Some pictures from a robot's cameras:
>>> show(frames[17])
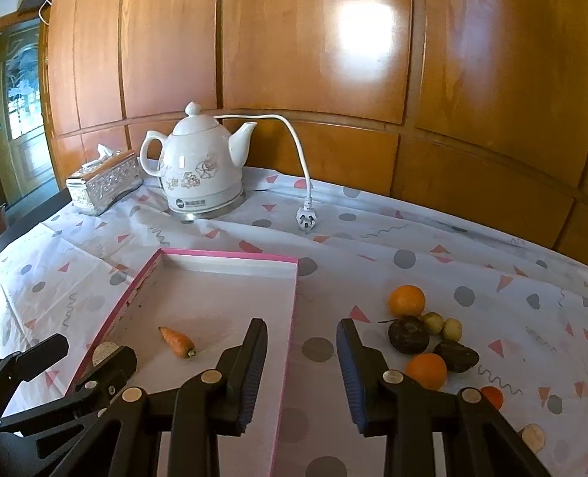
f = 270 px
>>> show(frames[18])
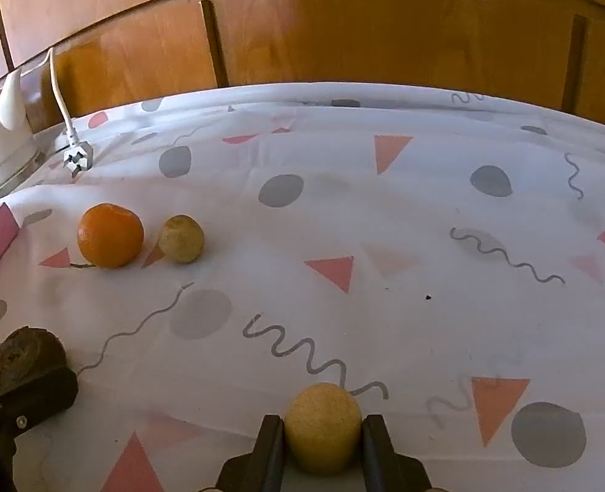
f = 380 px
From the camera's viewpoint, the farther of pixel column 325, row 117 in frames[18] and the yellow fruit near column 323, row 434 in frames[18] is pixel column 325, row 117 in frames[18].
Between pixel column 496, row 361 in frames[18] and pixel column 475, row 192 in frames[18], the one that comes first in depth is pixel column 496, row 361 in frames[18].
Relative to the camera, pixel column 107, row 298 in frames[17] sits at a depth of 27.8 cm.
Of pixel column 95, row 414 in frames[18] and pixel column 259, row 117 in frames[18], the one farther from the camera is pixel column 259, row 117 in frames[18].
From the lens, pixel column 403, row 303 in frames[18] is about 15.9 cm away.
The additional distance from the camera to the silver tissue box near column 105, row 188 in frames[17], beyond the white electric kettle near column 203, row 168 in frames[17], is 8.2 cm.
